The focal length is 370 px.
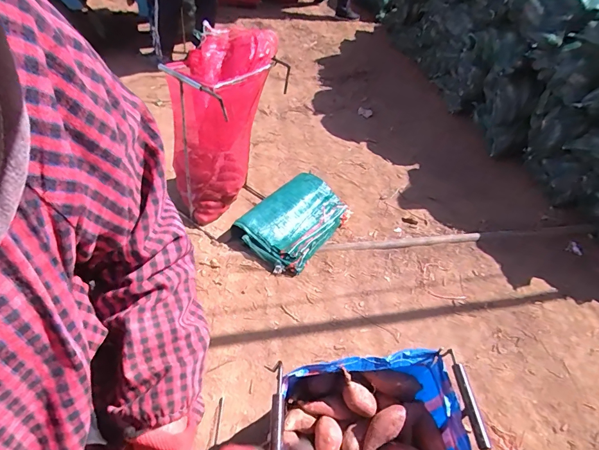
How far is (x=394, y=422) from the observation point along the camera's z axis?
2.232 ft

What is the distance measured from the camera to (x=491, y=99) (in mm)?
2508

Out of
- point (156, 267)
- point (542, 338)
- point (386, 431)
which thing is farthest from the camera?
point (542, 338)

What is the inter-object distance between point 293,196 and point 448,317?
0.896 metres

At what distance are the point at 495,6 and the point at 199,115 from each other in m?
2.046

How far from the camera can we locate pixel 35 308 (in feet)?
0.640

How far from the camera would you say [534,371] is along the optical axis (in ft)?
5.101

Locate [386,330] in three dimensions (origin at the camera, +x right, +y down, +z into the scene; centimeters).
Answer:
(36.1, 43.8, 154.4)

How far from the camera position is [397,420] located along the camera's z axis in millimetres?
679

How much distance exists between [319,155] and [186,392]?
2051 mm

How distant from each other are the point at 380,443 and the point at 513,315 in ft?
4.382

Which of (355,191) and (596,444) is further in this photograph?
(355,191)

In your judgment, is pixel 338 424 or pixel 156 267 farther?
pixel 338 424

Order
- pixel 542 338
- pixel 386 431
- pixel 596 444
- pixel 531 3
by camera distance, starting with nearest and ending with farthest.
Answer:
pixel 386 431, pixel 596 444, pixel 542 338, pixel 531 3

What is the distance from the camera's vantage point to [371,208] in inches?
80.17

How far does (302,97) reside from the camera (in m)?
2.708

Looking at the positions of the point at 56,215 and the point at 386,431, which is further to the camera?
the point at 386,431

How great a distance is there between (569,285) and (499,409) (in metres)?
0.846

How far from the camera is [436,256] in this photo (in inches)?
73.63

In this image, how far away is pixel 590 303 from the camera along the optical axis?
6.026ft

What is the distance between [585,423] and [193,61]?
2.041m

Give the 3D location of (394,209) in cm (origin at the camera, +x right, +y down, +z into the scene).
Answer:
(53.0, -8.5, 207.0)

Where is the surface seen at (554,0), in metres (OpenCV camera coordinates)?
(1.368, -1.204, 2.006)
